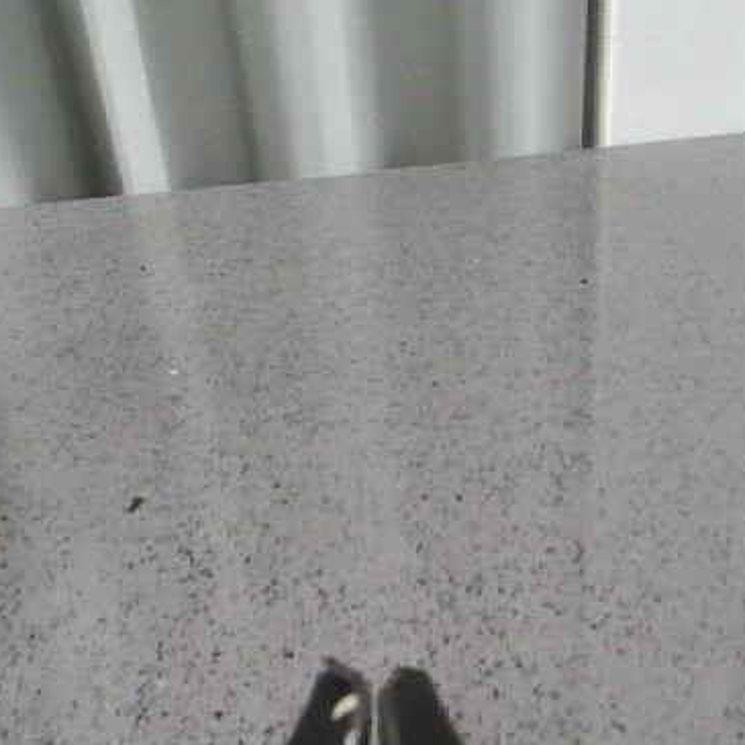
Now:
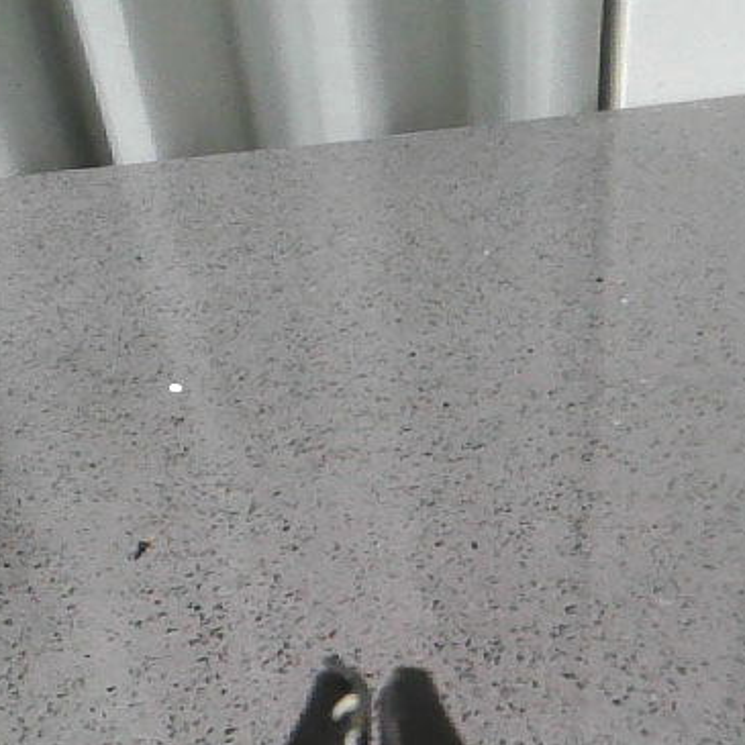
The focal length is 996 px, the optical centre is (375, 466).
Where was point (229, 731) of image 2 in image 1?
[216, 655]
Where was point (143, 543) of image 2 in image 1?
[138, 499]
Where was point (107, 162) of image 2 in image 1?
[117, 192]
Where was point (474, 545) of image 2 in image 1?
[458, 498]
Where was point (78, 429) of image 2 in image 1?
[79, 406]
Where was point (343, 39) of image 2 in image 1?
[343, 78]
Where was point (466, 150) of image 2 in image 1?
[458, 179]
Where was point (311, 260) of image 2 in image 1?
[308, 268]
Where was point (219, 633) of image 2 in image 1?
[208, 573]
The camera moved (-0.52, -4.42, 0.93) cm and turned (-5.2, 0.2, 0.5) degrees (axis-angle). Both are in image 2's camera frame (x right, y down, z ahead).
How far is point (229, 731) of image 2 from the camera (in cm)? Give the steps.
Match in image 1: (216, 655)
Lens distortion: small
Corrected for the turn = (216, 655) rotated by (5.2, -0.2, -0.5) degrees = (216, 564)
Shift in y = 564 − 731 = -167 px
Pixels from centre = 564 − 466 = 98 px
Depth = (focal length × move down − pixels from centre × move ahead) ÷ shift = (996 × (-4.42) − 98 × 0.93) ÷ (-167) = (-4402.32 − 91.14) ÷ (-167) = -4493.46 ÷ (-167) = 26.9 cm
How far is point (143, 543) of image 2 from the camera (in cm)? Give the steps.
Match in image 1: (138, 499)
Lens distortion: small
Corrected for the turn = (138, 499) rotated by (5.2, -0.2, -0.5) degrees = (134, 411)
Shift in y = 411 − 543 = -132 px
Pixels from centre = 411 − 466 = -55 px
Depth = (focal length × move down − pixels from centre × move ahead) ÷ shift = (996 × (-4.42) − (-55) × 0.93) ÷ (-132) = (-4402.32 − (-51.15)) ÷ (-132) = -4351.17 ÷ (-132) = 33.0 cm
